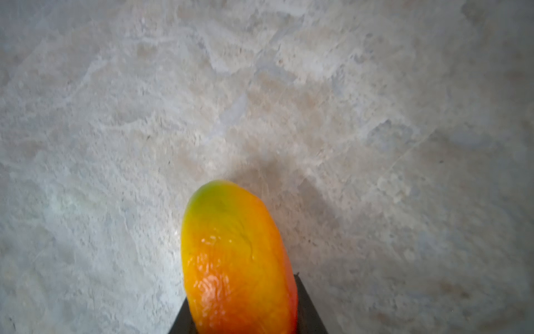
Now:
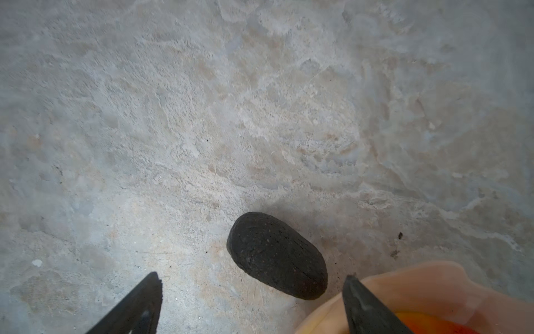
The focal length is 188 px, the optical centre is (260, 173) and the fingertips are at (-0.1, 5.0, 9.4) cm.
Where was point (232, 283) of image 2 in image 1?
out of view
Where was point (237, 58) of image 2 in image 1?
[241, 137]
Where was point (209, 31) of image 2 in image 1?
[193, 95]
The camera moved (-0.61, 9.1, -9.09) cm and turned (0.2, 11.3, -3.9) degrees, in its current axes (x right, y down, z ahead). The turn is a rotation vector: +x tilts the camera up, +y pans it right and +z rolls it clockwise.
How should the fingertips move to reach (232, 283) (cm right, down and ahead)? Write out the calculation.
Same point in image 1: out of view, so can't triangulate
Depth by eye ≈ 18.3 cm
Right of the camera ≈ -2.7 cm
Down from the camera ≈ 10.0 cm
From the fingertips = (right, down, depth) - fingertips = (-2.7, 10.0, 18.3) - (-0.1, 5.0, 9.4) = (-2.6, 5.0, 8.9) cm
Between the fingers? no
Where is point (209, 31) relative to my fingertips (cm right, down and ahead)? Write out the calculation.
Same point in image 1: (193, 95)
Lens distortion: small
With the camera's turn undone = (193, 95) rotated by (-0.2, -11.3, 3.9) degrees = (154, 82)
Shift in x = 154 - 209 = -55 px
Pixels from centre = 154 - 260 = -106 px
Depth = (focal length × move right - pixels from centre × move ahead) / shift = (188 × (-0.61) - (-106) × (-9.09)) / (-55) = (-114.68 - 963.54) / (-55) = -1078.22 / (-55) = 19.6 cm
Right of the camera ≈ -5.3 cm
Down from the camera ≈ -14.0 cm
From the fingertips = (right, down, depth) - fingertips = (-5.3, -14.0, 19.6) - (-0.1, 5.0, 9.4) = (-5.2, -19.0, 10.2) cm
Between the fingers? no
